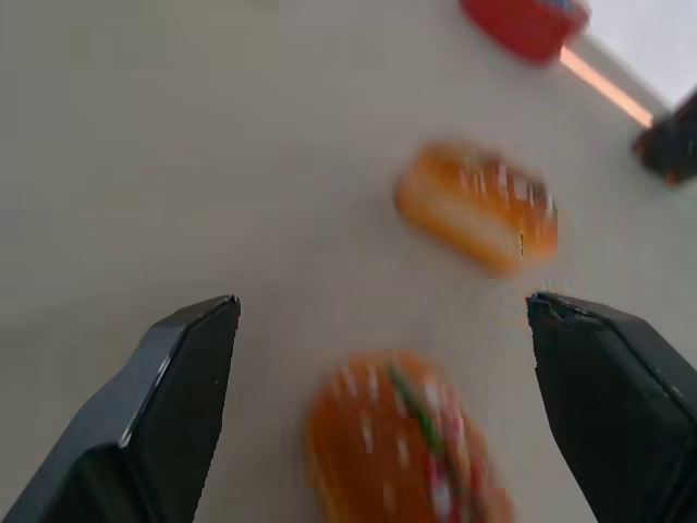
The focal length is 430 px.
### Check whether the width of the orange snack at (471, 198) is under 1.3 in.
No

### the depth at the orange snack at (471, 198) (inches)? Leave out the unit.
7.4

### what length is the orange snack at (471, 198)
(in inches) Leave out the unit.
3.2

